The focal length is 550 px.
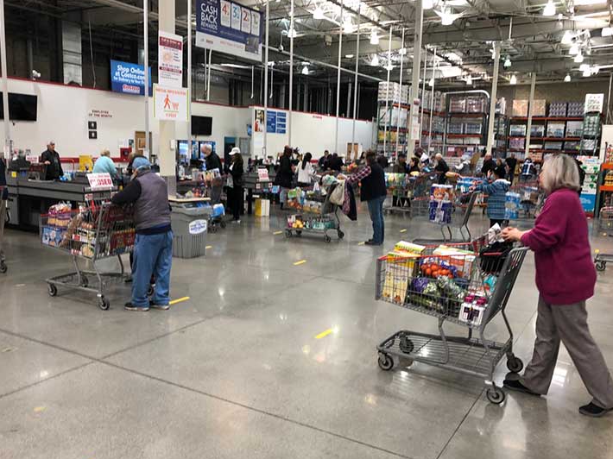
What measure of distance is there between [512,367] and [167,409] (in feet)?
8.80

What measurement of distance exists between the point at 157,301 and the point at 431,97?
21.9 m

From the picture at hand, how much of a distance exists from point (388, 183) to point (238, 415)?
11.4 metres

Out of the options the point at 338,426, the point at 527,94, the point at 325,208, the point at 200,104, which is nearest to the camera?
the point at 338,426

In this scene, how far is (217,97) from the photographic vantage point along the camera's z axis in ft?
96.2

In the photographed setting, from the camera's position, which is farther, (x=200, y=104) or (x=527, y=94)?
(x=527, y=94)

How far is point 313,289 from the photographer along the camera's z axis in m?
6.75

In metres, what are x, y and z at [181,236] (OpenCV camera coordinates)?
(-1.87, 0.11, 8.20)

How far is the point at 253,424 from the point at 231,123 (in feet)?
62.8

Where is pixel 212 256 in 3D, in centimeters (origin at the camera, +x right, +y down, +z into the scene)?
(-145, 42, 848)

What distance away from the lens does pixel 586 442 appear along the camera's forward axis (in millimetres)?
3377

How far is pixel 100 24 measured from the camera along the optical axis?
63.3 ft

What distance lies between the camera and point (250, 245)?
953 cm

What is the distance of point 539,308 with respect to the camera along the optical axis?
153 inches

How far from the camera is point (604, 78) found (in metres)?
30.9

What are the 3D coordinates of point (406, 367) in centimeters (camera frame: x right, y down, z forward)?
(81, 112, 444)

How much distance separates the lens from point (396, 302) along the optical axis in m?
4.29

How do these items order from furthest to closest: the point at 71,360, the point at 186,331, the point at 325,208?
the point at 325,208 → the point at 186,331 → the point at 71,360

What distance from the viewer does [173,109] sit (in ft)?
26.9

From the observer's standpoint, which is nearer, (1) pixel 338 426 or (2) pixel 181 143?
(1) pixel 338 426

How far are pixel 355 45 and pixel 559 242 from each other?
21440 millimetres

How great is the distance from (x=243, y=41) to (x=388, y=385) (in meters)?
9.09

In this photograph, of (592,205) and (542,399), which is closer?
(542,399)
